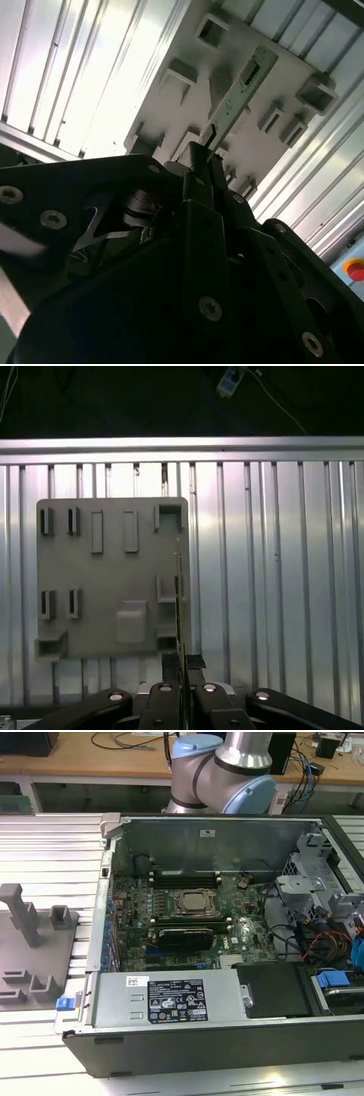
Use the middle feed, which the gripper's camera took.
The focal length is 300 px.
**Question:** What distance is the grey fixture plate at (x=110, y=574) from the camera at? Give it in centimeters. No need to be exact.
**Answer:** 40 cm

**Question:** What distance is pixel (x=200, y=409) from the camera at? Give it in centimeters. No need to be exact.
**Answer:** 129 cm

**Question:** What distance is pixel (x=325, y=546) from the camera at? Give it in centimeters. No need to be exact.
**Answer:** 45 cm

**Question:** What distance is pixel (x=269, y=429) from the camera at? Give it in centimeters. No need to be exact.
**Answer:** 132 cm

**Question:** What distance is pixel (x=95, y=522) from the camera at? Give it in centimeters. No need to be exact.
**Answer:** 39 cm

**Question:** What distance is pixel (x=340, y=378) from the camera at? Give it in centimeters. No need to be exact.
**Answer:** 138 cm

